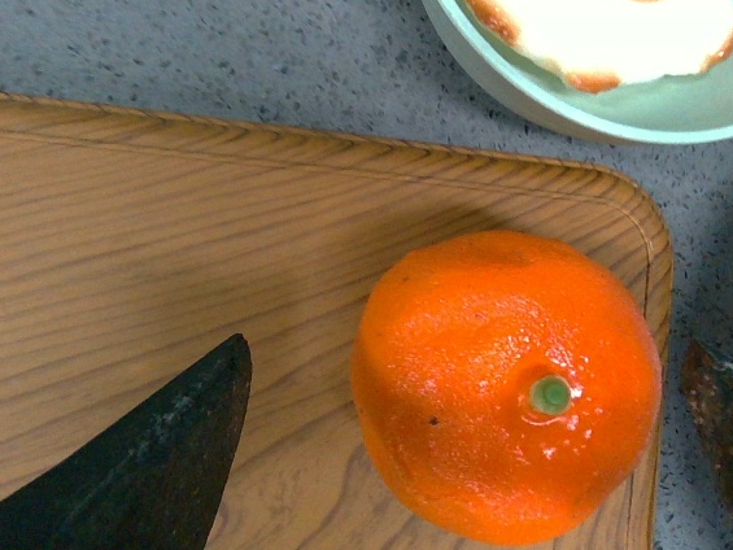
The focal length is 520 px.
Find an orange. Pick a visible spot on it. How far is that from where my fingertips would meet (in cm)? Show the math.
Where the fingertips would meet: at (467, 356), depth ~ 10.2 cm
Orange: at (506, 361), depth ~ 9.9 cm
Forward = object depth - fingertip depth = 9.9 - 10.2 = -0.3 cm
Right of the fingertips ~ 0.7 cm
Down from the fingertips ~ 0.1 cm
Total distance = sqrt(forward**2 + right**2 + down**2) = sqrt((-0.3)**2 + 0.7**2 + 0.1**2) = 0.8 cm
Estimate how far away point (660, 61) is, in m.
0.159
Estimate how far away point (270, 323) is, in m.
0.147
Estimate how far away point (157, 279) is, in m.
0.142
